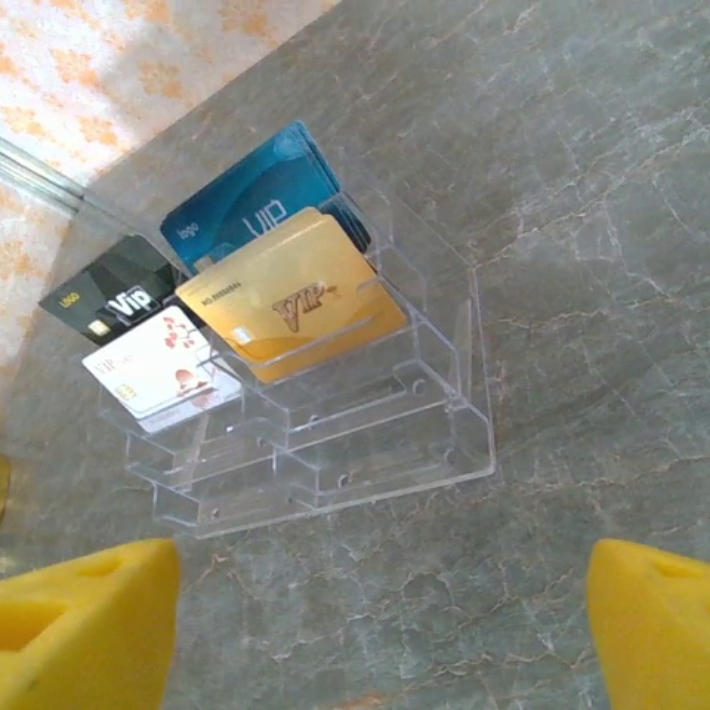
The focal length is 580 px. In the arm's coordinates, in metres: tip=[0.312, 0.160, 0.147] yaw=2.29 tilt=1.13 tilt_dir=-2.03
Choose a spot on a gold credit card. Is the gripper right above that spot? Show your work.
Gold credit card: at (296, 299)
Going straight down, the gripper lands at: (649, 624)
Error right in the image ≈ -0.090 m
Error up in the image ≈ 0.122 m
Image right, in the arm's axes = (cos(yaw), sin(yaw)) = (cos(2.29), sin(2.29)) = (-0.659, 0.752)
Image up, in the arm's axes = (-sin(yaw), cos(yaw)) = (-0.752, -0.659)
Move = error right × image right + error up × image up = -0.090 × (-0.659, 0.752) + 0.122 × (-0.752, -0.659) = (-0.032, -0.148) m
Goal = tip + move = (0.312, 0.160) + (-0.032, -0.148) = (0.280, 0.012) m
Length of the move = √((-0.032)² + (-0.148)²) = 0.151 m
Lined up (within 0.02 m)? 0.151 ≥ 0.02, so no
